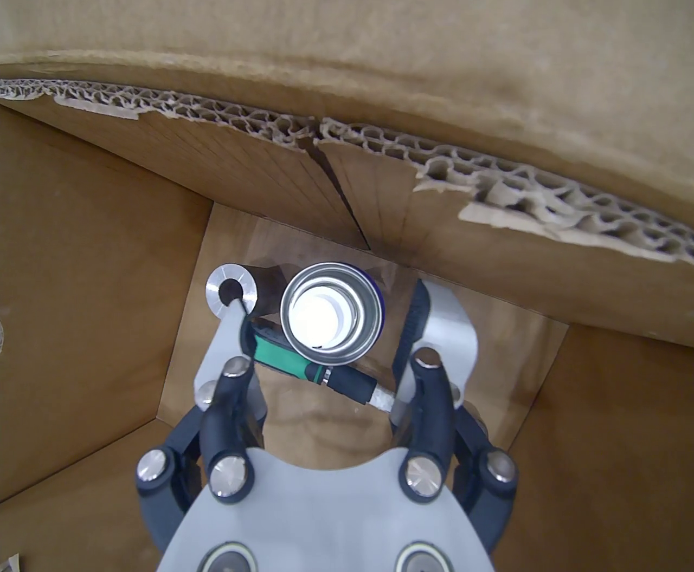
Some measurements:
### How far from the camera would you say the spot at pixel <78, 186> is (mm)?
Around 130 mm

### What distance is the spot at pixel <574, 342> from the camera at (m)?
Around 0.161 m

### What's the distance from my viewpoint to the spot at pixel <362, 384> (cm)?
Around 18.4 cm

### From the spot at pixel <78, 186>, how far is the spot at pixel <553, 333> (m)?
Around 0.303 m

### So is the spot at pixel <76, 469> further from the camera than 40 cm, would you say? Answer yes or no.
No

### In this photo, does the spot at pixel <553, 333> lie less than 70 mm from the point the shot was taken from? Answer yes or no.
No

